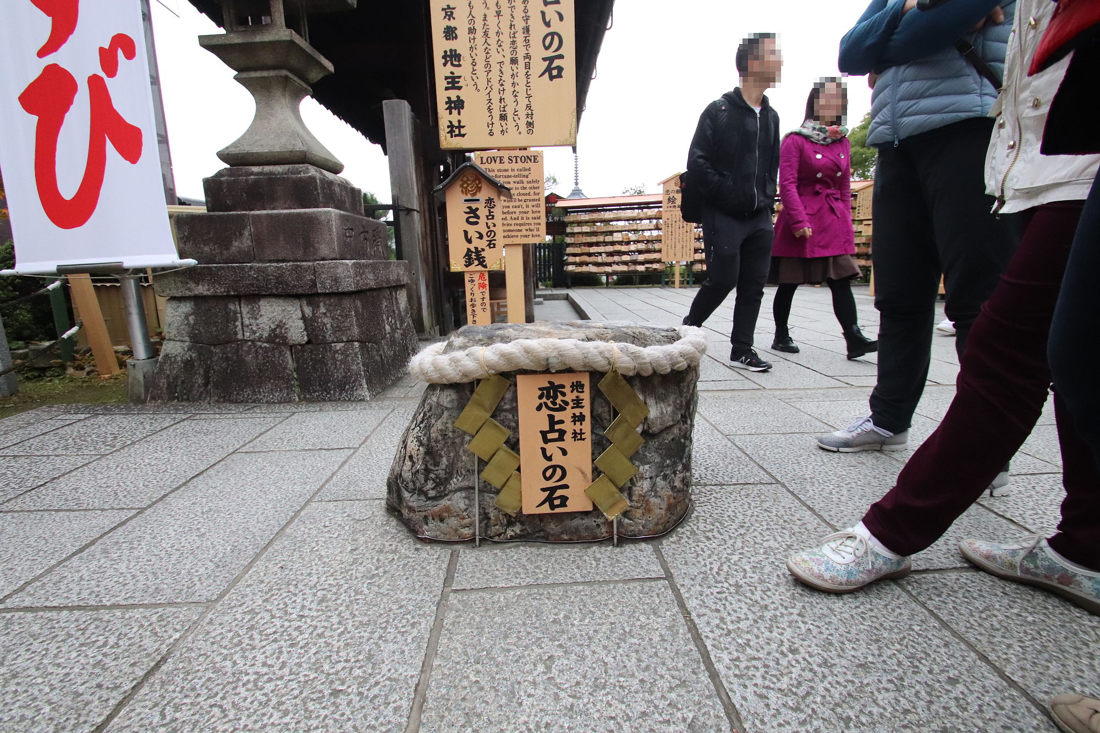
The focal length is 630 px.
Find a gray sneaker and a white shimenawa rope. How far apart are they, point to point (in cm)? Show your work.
Gray sneaker: pixel (862, 438), depth: about 205.5 cm
White shimenawa rope: pixel (556, 357), depth: about 139.6 cm
Difference in the image plane: about 103.4 cm
Depth difference = 205.5 - 139.6 = 65.9 cm
Distance = sqrt(difference in the image plane^2 + depth difference^2) = sqrt(103.4^2 + 65.9^2) = 122.6 cm
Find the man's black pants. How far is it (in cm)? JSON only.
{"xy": [927, 250], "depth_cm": 178.2}
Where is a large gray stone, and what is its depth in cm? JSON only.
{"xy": [451, 464], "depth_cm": 152.7}
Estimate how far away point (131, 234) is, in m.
2.628
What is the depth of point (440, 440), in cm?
152.1
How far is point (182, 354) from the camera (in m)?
2.947
